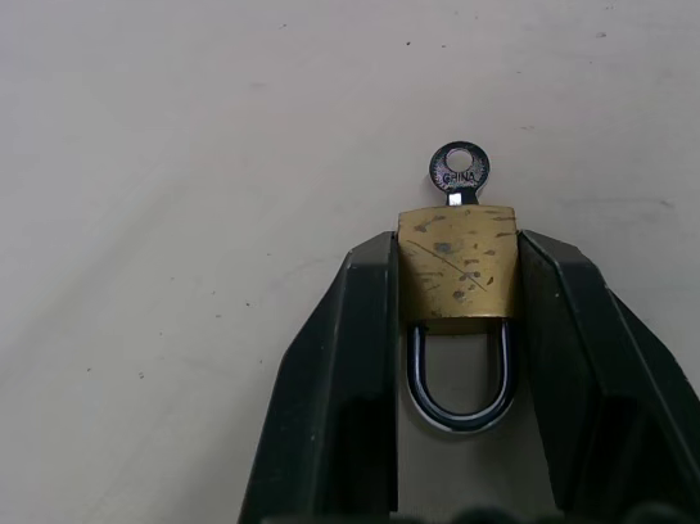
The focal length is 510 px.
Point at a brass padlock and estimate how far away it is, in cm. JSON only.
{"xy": [457, 247], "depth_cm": 9.1}
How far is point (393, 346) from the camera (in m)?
0.065
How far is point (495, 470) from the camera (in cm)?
8.1
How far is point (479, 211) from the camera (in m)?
0.093
